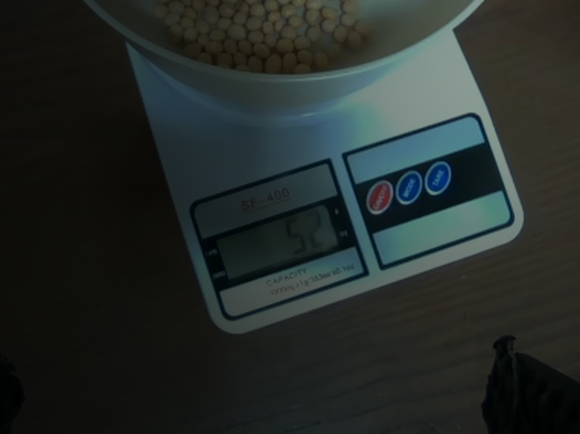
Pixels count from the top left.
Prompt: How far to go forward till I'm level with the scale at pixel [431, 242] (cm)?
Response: approx. 12.3 cm

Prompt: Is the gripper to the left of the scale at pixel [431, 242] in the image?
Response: yes

